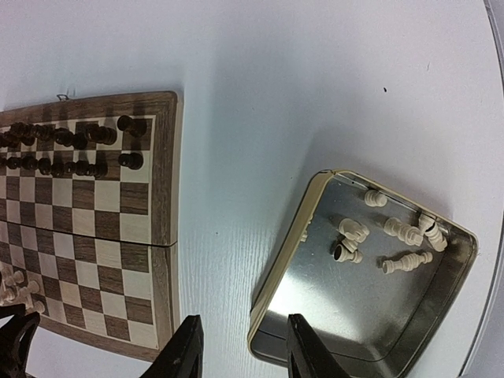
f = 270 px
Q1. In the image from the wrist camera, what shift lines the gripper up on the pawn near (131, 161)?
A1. Left by 0.097 meters, then up by 0.012 meters

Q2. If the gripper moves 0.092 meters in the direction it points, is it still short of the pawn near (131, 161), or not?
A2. Yes

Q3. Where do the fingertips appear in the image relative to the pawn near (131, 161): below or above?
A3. Below

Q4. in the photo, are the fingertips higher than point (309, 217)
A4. No

